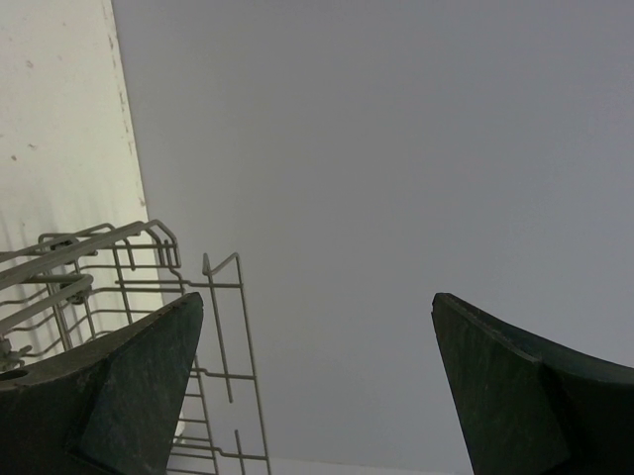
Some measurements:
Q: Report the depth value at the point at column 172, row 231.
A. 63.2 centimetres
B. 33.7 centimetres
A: A
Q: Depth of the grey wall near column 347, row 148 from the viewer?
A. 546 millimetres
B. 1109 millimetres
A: A
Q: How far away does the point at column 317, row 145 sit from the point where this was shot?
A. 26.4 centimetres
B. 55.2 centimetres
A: B
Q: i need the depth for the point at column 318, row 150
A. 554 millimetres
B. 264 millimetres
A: A
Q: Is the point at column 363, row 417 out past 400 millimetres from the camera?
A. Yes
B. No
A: A
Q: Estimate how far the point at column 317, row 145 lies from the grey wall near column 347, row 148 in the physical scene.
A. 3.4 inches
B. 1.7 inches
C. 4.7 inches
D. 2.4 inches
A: B
